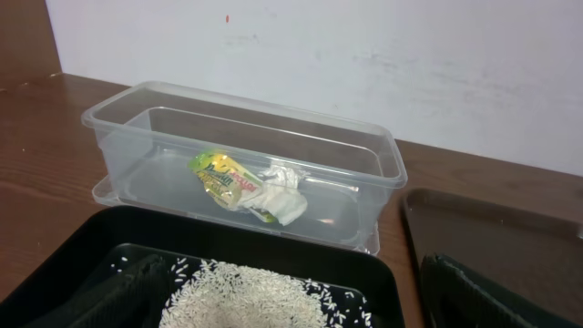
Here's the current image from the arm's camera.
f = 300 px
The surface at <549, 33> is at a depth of 50.3 cm.
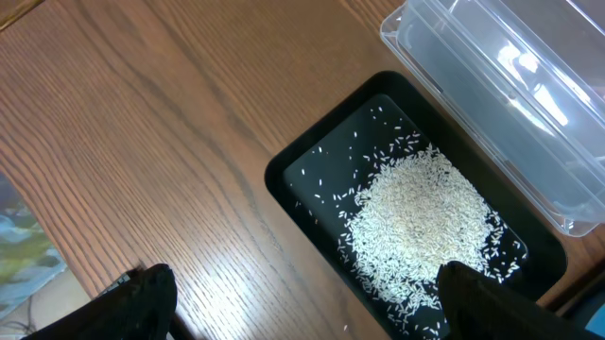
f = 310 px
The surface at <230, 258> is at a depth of 34.0 cm.
